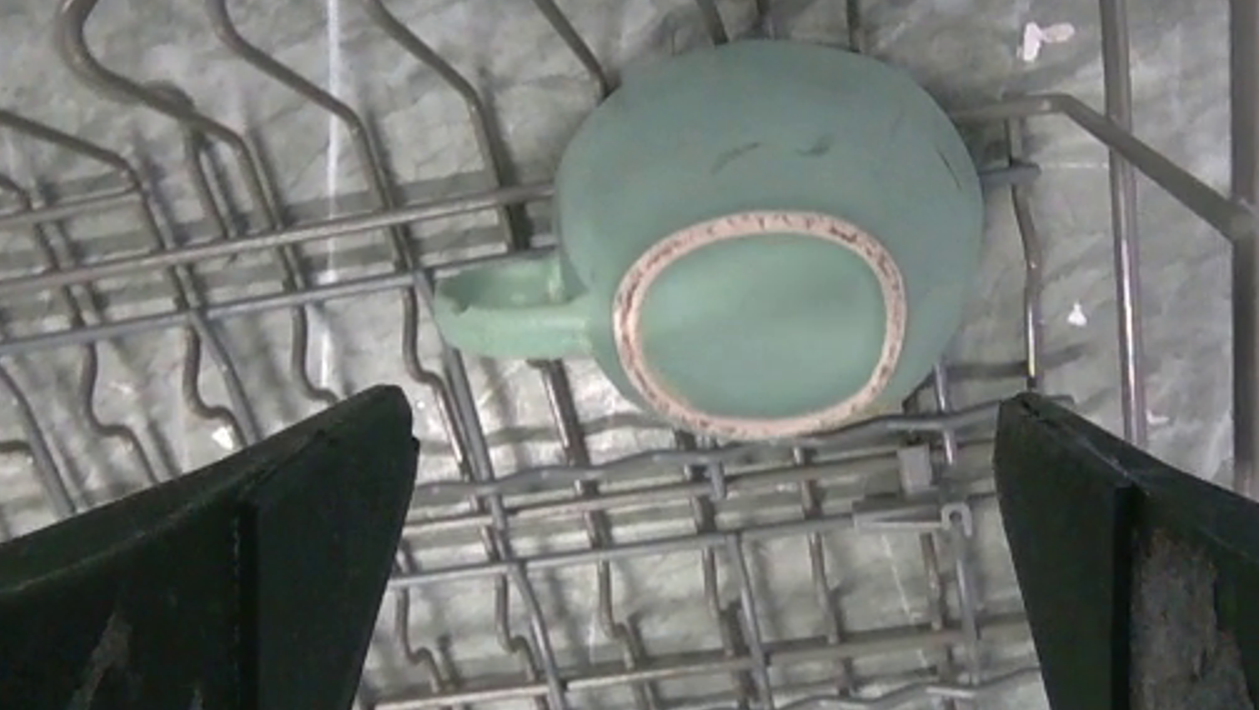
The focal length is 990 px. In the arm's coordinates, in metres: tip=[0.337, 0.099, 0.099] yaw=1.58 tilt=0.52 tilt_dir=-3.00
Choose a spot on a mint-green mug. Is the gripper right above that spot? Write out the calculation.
Mint-green mug: at (763, 261)
Going straight down, the gripper lands at: (731, 348)
Offset right in the image ≈ 0.005 m
Offset up in the image ≈ 0.015 m
Image right, in the arm's axes = (cos(yaw), sin(yaw)) = (cos(1.58), sin(1.58)) = (-0.009, 1.000)
Image up, in the arm's axes = (-sin(yaw), cos(yaw)) = (-1.000, -0.009)
Move = offset right × image right + offset up × image up = 0.005 × (-0.009, 1.000) + 0.015 × (-1.000, -0.009) = (-0.015, 0.005) m
New position = tip + move = (0.337, 0.099) + (-0.015, 0.005) = (0.322, 0.104) m
Distance to move = √((-0.015)² + 0.005²) = 0.016 m
Lined up (within 0.02 m)? 0.016 < 0.02, so yes
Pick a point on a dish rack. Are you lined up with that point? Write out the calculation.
Dish rack: at (648, 611)
Going straight down, the gripper lands at: (731, 348)
Offset right in the image ≈ -0.029 m
Offset up in the image ≈ -0.114 m
Image right, in the arm's axes = (cos(yaw), sin(yaw)) = (cos(1.58), sin(1.58)) = (-0.009, 1.000)
Image up, in the arm's axes = (-sin(yaw), cos(yaw)) = (-1.000, -0.009)
Move = offset right × image right + offset up × image up = -0.029 × (-0.009, 1.000) + (-0.114) × (-1.000, -0.009) = (0.114, -0.028) m
New position = tip + move = (0.337, 0.099) + (0.114, -0.028) = (0.451, 0.071) m
Distance to move = √(0.114² + (-0.028)²) = 0.117 m
Lined up (within 0.02 m)? 0.117 ≥ 0.02, so no
